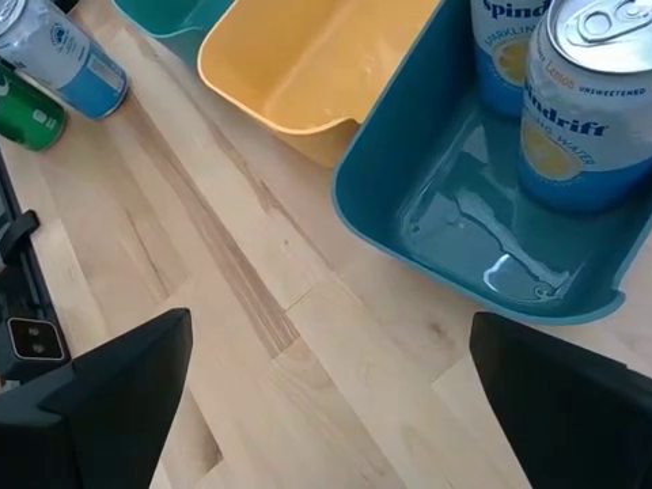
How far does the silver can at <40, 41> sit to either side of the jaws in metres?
0.232 left
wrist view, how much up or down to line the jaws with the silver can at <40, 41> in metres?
0.091 up
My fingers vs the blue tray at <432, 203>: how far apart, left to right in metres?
0.083 right
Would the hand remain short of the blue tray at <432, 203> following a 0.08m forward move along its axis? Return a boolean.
true
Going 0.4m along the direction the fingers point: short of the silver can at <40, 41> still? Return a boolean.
false
